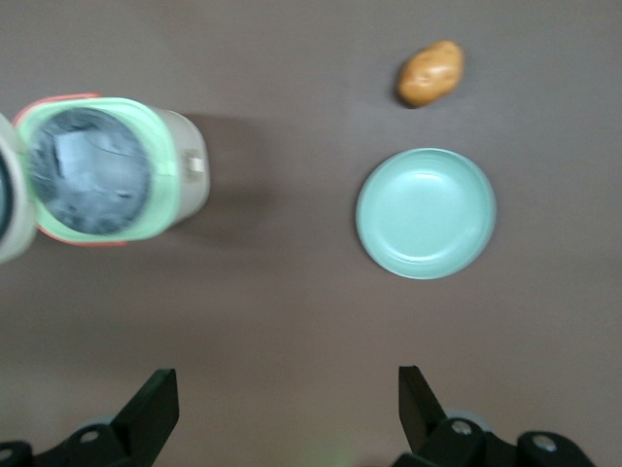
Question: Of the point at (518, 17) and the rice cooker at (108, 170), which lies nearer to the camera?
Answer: the rice cooker at (108, 170)

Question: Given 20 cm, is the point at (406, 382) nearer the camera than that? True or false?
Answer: true

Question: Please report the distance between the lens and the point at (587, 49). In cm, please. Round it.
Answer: about 52 cm

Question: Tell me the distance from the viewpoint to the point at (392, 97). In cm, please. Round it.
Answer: about 54 cm

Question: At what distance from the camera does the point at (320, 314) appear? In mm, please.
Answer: about 626 mm

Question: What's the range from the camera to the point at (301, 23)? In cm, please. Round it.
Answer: about 53 cm

